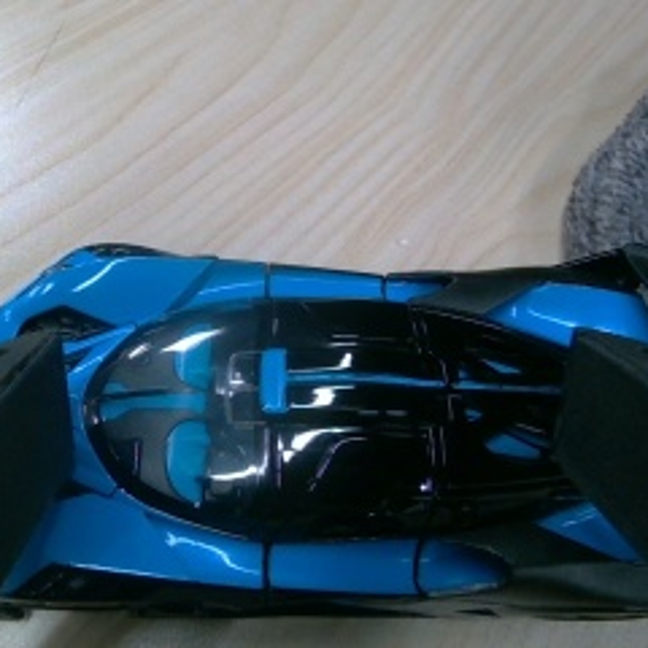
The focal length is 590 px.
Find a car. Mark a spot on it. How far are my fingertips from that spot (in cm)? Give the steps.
Where the fingertips would meet: pixel (306, 363), depth ~ 11.4 cm
Car: pixel (314, 471), depth ~ 9.4 cm
Ahead = object depth - fingertip depth = 9.4 - 11.4 = -2.0 cm
Right of the fingertips ~ 0.0 cm
Down from the fingertips ~ 1.6 cm
Distance = sqrt(ahead**2 + right**2 + down**2) = sqrt((-2.0)**2 + 0.0**2 + 1.6**2) = 2.6 cm
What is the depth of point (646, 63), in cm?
21.5
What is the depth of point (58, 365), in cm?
8.6
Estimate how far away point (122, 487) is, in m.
0.097
